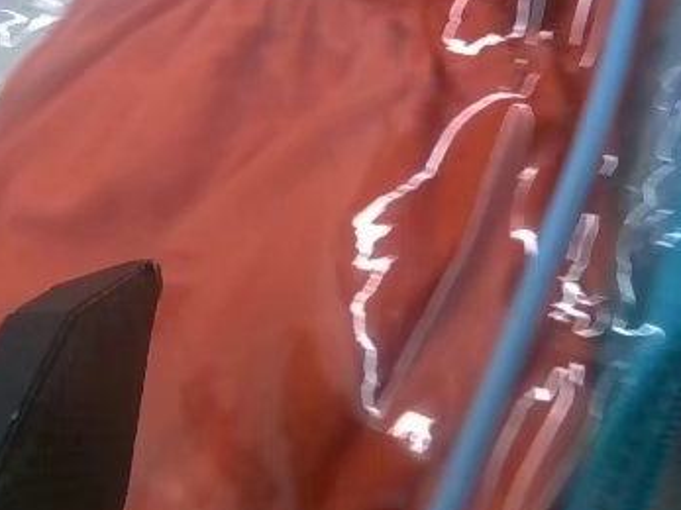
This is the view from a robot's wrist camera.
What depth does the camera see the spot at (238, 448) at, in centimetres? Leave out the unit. 10.9
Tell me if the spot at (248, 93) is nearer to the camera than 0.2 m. Yep
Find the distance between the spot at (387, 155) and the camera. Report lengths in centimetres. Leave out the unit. 11.3
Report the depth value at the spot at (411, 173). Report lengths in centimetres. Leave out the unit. 11.0
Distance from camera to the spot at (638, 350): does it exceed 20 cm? Nope
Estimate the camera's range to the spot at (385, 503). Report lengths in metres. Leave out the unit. 0.096
